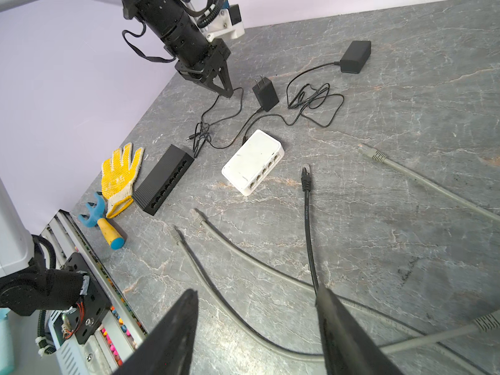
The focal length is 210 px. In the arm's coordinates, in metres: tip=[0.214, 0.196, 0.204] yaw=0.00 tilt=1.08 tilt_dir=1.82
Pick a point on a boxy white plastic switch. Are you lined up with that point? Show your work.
Boxy white plastic switch: at (261, 152)
Where the gripper would land if lowered vertically: (323, 313)
Error right in the picture ≈ -0.063 m
Error up in the picture ≈ 0.224 m
Picture right, in the arm's axes = (cos(yaw), sin(yaw)) = (cos(0.00), sin(0.00)) = (1.000, 0.000)
Picture up, in the arm's axes = (-sin(yaw), cos(yaw)) = (0.000, 1.000)
Move = error right × picture right + error up × picture up = -0.063 × (1.000, 0.000) + 0.224 × (0.000, 1.000) = (-0.063, 0.224) m
Goal = tip + move = (0.214, 0.196) + (-0.063, 0.224) = (0.151, 0.420) m
Length of the move = √((-0.063)² + 0.224²) = 0.233 m
Lined up (within 0.02 m)? 0.233 ≥ 0.02, so no
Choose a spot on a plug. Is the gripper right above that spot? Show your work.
Plug: at (265, 92)
Where the gripper would land if lowered vertically: (323, 313)
Error right in the picture ≈ -0.045 m
Error up in the picture ≈ 0.343 m
Picture right, in the arm's axes = (cos(yaw), sin(yaw)) = (cos(0.00), sin(0.00)) = (1.000, 0.000)
Picture up, in the arm's axes = (-sin(yaw), cos(yaw)) = (0.000, 1.000)
Move = error right × picture right + error up × picture up = -0.045 × (1.000, 0.000) + 0.343 × (0.000, 1.000) = (-0.045, 0.343) m
Goal = tip + move = (0.214, 0.196) + (-0.045, 0.343) = (0.169, 0.539) m
Length of the move = √((-0.045)² + 0.343²) = 0.346 m
Lined up (within 0.02 m)? 0.346 ≥ 0.02, so no
